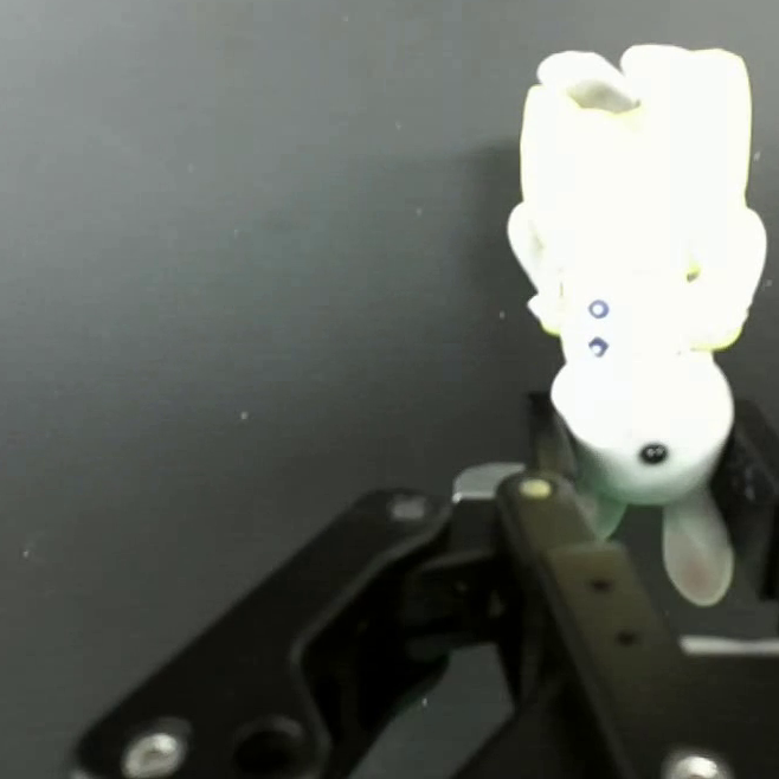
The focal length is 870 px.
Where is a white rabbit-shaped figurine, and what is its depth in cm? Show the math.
Pixel: (636, 232)
Edge pixels: (530, 309), (740, 330)
Size in the image = sqrt((740 - 530)**2 + (330 - 309)**2) = 211 px
Physical size ~ 3.7 cm
Distance from the camera = focal length * physical size / size in the image = 870 * 3.7 / 211 = 15.3 cm
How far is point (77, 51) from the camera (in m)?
0.183
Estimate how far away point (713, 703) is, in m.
0.078
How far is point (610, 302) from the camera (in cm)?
14.8
